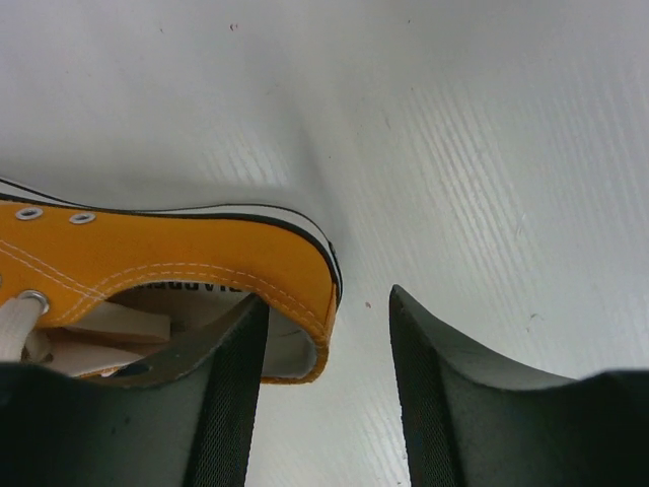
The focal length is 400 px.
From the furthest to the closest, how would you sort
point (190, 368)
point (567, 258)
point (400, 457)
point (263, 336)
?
point (400, 457) → point (567, 258) → point (263, 336) → point (190, 368)

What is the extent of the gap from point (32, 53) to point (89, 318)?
116mm

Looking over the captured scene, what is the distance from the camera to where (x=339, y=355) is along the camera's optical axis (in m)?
0.208

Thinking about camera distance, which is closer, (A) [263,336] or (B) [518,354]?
(A) [263,336]

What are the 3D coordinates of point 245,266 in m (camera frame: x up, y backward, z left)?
(-0.007, -0.137, 0.029)

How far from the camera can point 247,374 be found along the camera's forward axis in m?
0.110

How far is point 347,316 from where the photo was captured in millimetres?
201

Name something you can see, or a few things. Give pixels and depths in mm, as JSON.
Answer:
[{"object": "orange sneaker", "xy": [152, 264], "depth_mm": 131}, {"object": "orange shoe", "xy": [183, 264], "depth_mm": 132}]

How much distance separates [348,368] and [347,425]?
0.038 metres

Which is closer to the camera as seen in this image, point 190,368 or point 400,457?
point 190,368

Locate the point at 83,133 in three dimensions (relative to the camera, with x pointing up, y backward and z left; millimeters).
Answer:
(50, -175, 110)

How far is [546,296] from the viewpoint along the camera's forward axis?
19.5 centimetres

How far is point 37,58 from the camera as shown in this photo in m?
0.166

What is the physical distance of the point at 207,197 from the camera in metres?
0.183

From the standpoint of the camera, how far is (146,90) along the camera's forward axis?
16.9cm

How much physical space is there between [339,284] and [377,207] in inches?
1.57

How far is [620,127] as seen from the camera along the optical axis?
0.169m

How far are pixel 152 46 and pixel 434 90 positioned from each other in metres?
0.119
